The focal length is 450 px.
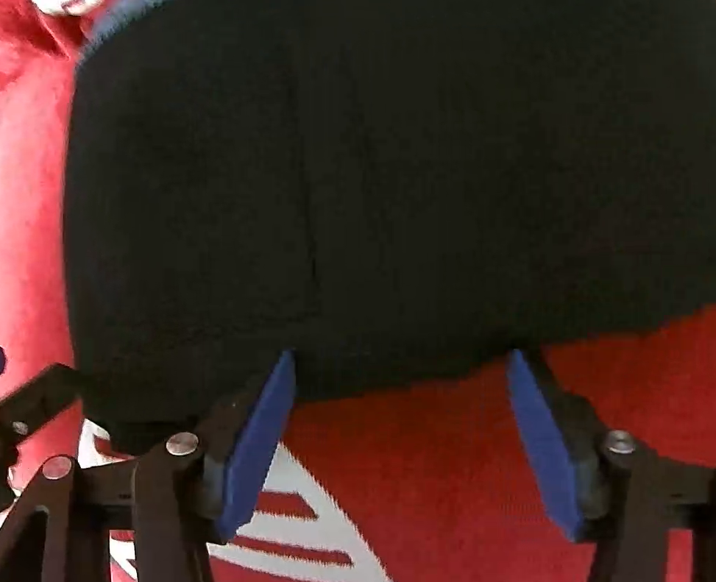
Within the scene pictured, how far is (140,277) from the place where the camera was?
155mm

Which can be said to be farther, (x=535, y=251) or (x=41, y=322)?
(x=41, y=322)

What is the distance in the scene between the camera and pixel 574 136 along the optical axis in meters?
0.113

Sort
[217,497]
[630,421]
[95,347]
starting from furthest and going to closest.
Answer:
[95,347] > [630,421] > [217,497]

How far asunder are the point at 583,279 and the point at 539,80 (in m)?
0.060

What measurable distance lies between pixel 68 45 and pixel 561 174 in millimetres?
390

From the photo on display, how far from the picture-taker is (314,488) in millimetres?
192

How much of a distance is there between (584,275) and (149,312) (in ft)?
0.482

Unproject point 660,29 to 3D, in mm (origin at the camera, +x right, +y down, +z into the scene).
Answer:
(95, -81, 102)

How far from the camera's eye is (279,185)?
5.42 inches

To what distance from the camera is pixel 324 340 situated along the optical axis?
13.8cm

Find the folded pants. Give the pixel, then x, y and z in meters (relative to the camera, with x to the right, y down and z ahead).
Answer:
(411, 121), at (0.015, -0.049, 0.125)

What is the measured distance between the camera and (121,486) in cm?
7.5

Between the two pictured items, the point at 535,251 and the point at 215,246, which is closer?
the point at 535,251

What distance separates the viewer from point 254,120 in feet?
0.457

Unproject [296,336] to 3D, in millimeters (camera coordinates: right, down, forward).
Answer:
(-19, 14, 140)

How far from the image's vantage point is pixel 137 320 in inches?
6.18

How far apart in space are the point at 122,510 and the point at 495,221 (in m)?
0.117
